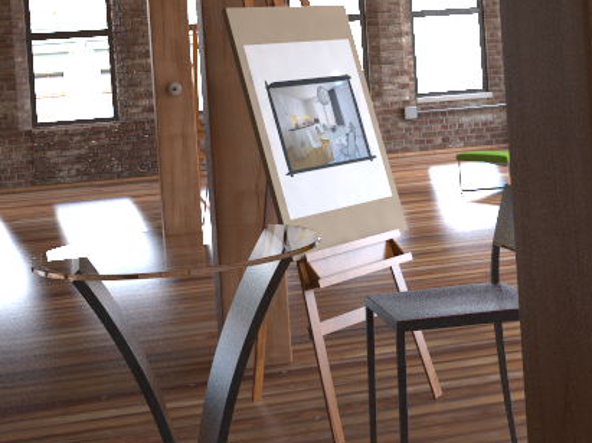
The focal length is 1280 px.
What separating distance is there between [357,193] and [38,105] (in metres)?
10.3

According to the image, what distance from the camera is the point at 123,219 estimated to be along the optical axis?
11.4 meters

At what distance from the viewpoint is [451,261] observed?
8.03 meters

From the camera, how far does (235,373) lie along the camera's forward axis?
3.22 metres

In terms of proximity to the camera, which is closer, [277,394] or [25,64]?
[277,394]

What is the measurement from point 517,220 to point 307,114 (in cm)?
330

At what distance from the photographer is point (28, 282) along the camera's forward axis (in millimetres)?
8591

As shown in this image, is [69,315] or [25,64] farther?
[25,64]

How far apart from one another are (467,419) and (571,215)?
3463 mm

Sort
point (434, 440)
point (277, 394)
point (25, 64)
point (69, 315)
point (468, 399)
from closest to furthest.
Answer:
point (434, 440), point (468, 399), point (277, 394), point (69, 315), point (25, 64)

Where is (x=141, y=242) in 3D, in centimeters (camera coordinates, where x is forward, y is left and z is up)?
(347, 40, -5)

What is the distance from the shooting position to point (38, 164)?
48.1 ft

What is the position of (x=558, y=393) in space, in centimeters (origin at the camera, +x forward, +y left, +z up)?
(151, -31, -20)

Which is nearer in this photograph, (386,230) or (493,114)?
(386,230)

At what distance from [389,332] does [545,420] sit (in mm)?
4696

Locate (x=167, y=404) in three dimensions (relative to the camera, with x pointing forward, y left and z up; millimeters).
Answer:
(5369, 504, -726)

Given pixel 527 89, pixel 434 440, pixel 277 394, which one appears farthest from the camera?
pixel 277 394

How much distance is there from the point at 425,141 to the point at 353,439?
10.9 metres

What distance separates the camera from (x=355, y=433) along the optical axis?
4.74 m

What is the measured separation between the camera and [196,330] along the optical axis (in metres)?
6.71

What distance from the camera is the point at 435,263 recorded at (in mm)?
7980

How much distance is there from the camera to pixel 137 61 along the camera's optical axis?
14670mm

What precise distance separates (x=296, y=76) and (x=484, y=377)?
1.49 meters
